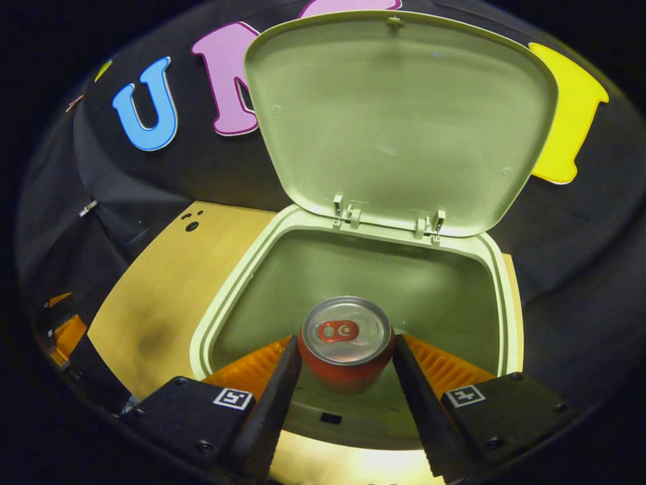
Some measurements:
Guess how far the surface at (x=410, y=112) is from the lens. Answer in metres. Roughly 0.10 metres from the viewpoint.
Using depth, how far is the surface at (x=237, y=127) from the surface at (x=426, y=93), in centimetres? It's about 38 centimetres.
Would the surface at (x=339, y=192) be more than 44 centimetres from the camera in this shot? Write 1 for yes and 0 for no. 0
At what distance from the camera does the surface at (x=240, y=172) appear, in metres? The depth is 0.50 metres.
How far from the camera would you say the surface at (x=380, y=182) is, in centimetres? Around 16 centimetres.
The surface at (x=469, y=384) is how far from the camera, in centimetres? Its depth is about 7 centimetres.
